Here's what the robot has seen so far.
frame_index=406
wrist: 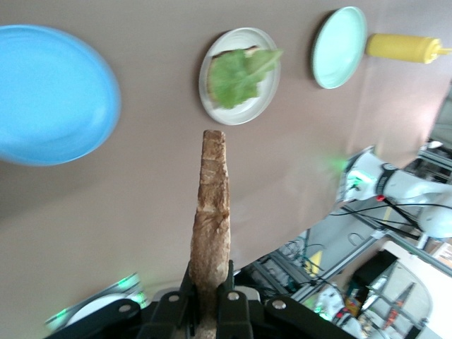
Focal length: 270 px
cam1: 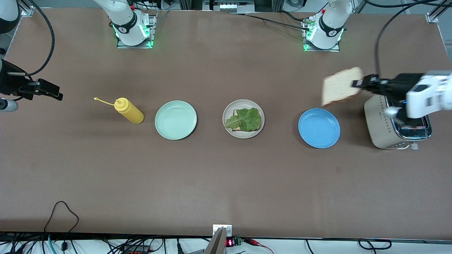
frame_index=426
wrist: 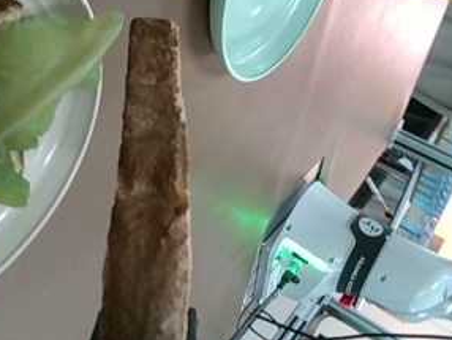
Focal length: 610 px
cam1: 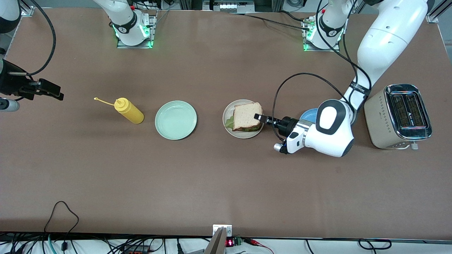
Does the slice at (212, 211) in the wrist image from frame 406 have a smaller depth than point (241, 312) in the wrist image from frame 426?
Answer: yes
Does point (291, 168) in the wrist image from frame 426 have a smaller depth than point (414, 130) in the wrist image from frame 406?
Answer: yes
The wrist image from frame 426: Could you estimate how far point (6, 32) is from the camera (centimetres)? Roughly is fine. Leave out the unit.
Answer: 27
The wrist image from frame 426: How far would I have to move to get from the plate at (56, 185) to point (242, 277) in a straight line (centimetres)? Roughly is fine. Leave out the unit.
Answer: 61
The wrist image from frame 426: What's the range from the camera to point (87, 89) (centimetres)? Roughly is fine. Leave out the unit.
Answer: 34
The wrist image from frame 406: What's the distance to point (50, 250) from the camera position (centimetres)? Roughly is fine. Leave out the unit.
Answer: 52
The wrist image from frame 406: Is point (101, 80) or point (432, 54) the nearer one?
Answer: point (101, 80)
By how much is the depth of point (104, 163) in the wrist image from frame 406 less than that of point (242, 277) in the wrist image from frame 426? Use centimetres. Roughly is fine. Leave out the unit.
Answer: 42
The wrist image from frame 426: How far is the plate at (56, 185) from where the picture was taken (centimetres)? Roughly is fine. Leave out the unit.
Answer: 36
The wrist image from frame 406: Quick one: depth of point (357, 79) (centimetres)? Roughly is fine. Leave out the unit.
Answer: 86
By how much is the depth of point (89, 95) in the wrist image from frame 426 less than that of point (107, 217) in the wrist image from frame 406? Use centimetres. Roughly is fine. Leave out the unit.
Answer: 22
